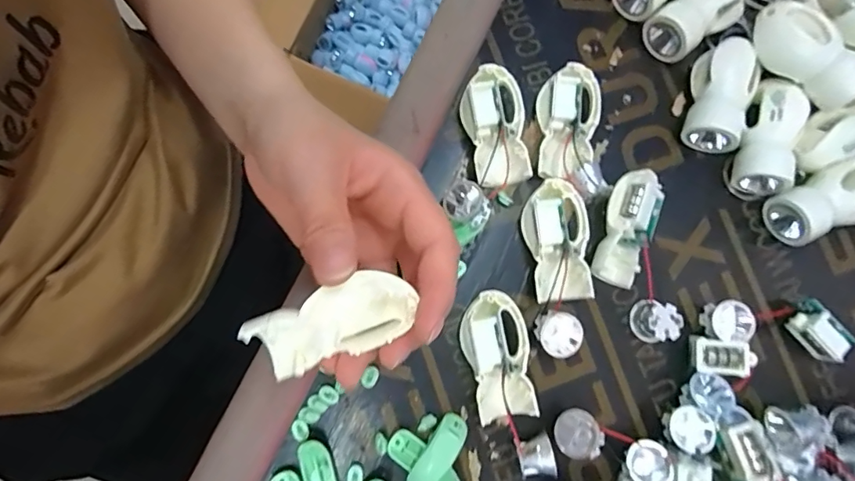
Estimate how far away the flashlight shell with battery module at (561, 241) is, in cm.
27.2
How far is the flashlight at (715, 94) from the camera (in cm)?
29.1
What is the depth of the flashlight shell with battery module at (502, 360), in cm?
26.0
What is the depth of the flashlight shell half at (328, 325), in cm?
19.3
